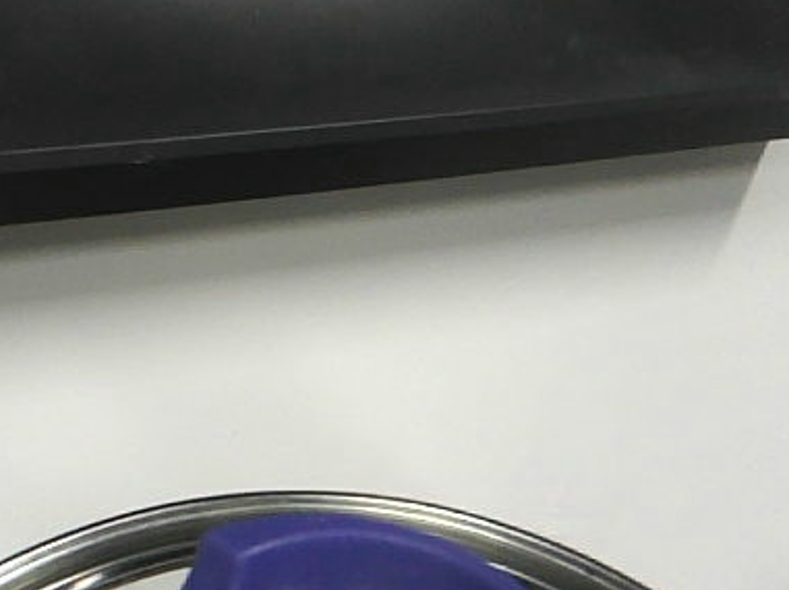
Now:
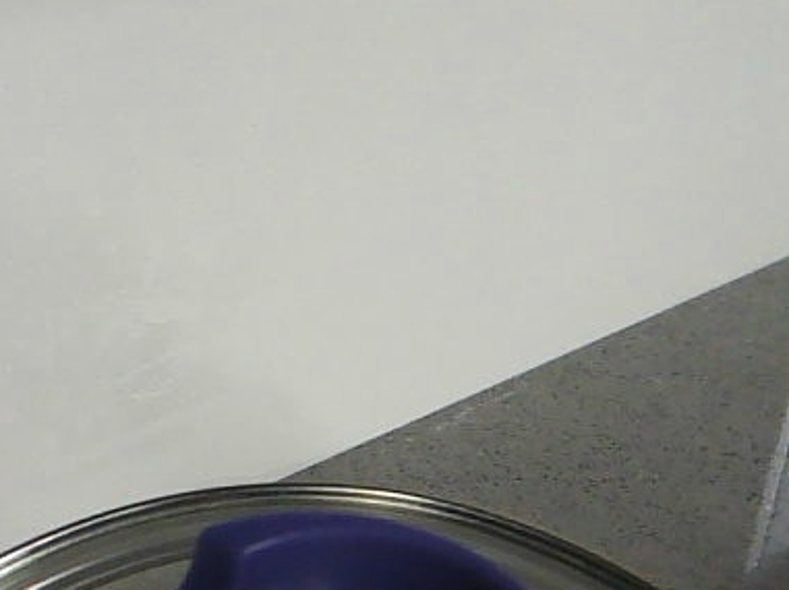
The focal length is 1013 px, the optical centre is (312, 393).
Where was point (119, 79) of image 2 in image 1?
[550, 360]
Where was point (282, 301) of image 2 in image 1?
[642, 526]
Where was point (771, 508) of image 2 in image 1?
out of view
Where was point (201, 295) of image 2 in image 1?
[582, 517]
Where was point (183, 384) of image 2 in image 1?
hidden
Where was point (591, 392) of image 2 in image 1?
out of view
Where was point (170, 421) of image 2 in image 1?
out of view
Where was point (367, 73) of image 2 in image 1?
[732, 356]
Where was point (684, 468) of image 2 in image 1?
out of view
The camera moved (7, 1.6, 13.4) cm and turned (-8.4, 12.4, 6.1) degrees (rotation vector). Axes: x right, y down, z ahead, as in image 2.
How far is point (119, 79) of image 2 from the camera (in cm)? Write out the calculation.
Same point in image 1: (550, 360)
Lens distortion: small
Corrected for the turn = (550, 360) rotated by (8.4, -12.4, -6.1) degrees = (316, 199)
Parallax in x = 316 - 119 = 197 px
Pixels from centre = 316 - 312 = 4 px
Depth = (focal length · move right - pixels from centre · move ahead) / parallax = (1013 · 7 - 4 · 13.4) / 197 = (7091 - 53.6) / 197 = 7037.4 / 197 = 35.7 cm
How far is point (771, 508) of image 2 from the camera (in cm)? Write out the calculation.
Same point in image 1: out of view, so can't triangulate
Estimated depth ≈ 44.9 cm
